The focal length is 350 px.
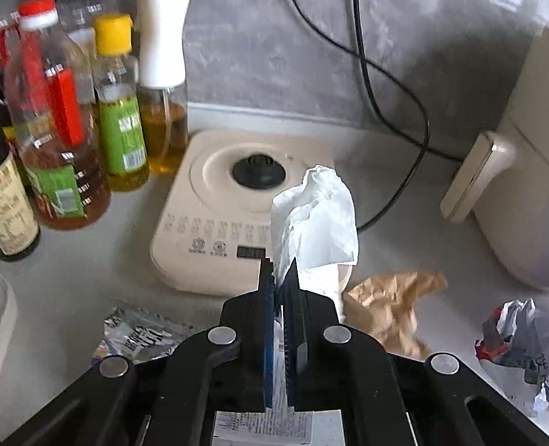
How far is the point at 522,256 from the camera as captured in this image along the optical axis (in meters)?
0.306

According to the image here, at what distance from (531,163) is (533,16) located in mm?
219

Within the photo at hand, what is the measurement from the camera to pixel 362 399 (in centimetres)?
6.0

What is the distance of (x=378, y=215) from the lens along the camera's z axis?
35.5 cm

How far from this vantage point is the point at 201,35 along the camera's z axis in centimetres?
35.0

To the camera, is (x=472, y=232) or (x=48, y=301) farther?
(x=472, y=232)

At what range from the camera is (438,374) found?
0.215ft

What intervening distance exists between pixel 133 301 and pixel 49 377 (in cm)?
9.9

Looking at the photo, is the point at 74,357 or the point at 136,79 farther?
the point at 136,79

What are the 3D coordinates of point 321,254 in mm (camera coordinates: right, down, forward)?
(17, 11, 124)

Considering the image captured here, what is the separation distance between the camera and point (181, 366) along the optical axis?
71 mm

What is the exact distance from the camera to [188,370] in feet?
0.231

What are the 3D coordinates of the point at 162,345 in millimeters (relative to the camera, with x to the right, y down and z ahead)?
(-76, 86, 220)

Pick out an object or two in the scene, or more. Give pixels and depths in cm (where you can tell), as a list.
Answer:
- white crumpled tissue (317, 220): 12.6 cm
- beige induction cooker (241, 209): 32.6 cm
- brown paper scrap (393, 299)
- foil snack wrapper (139, 333): 22.5 cm

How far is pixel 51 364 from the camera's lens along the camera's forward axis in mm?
213

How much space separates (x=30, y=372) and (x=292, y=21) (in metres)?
0.425

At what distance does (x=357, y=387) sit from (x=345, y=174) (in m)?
0.385

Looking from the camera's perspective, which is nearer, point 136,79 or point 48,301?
point 48,301
